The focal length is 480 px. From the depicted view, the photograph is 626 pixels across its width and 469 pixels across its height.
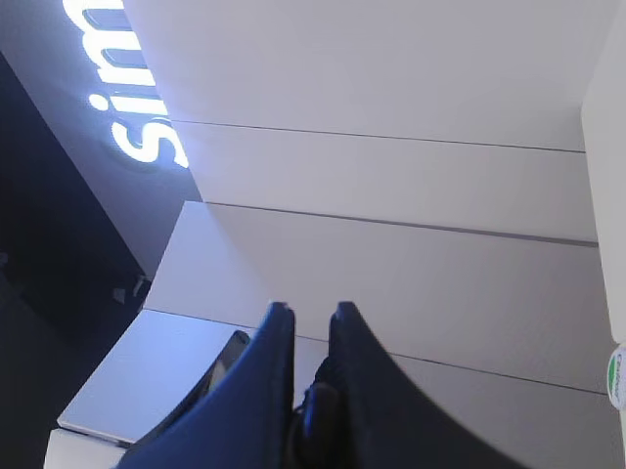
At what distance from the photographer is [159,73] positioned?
4.446ft

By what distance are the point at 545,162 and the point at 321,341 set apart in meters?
0.78

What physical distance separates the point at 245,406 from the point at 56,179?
354.6 centimetres

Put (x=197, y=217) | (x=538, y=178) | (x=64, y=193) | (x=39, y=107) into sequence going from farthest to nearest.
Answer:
(x=64, y=193), (x=39, y=107), (x=197, y=217), (x=538, y=178)

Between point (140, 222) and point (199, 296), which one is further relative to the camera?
point (140, 222)

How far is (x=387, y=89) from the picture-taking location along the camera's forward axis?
1.21 metres

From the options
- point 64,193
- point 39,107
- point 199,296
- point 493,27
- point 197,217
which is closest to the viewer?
point 493,27

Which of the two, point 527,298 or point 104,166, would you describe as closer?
point 527,298

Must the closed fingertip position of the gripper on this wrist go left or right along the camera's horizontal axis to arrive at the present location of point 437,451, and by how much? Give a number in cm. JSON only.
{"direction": "right", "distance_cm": 1.7}

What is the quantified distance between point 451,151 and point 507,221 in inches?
12.32

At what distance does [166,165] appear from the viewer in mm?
2783

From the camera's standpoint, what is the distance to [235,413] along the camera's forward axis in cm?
7.2

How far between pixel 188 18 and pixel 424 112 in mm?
636

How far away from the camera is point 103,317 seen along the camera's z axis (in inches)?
147.78

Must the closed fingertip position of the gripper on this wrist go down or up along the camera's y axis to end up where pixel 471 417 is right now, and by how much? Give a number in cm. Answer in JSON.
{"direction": "down", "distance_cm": 47.4}

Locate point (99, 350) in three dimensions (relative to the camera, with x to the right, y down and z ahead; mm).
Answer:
(-1607, 998, 3606)

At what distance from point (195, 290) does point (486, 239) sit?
0.94 m

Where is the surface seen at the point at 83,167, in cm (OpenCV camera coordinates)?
(-146.1, -31.1, 305.4)

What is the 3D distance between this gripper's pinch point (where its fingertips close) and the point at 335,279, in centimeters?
138.3

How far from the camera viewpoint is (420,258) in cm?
148.3

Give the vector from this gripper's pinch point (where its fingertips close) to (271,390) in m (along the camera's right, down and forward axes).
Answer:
(-0.006, 0.003, -0.042)

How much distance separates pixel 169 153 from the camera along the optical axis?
269.0 cm

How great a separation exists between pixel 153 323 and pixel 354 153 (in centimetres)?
81.0

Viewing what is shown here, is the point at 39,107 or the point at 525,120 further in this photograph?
the point at 39,107

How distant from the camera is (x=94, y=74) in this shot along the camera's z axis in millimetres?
2408

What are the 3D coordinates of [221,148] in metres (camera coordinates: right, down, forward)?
(-0.296, -0.218, 1.523)

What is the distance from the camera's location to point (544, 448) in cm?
113.0
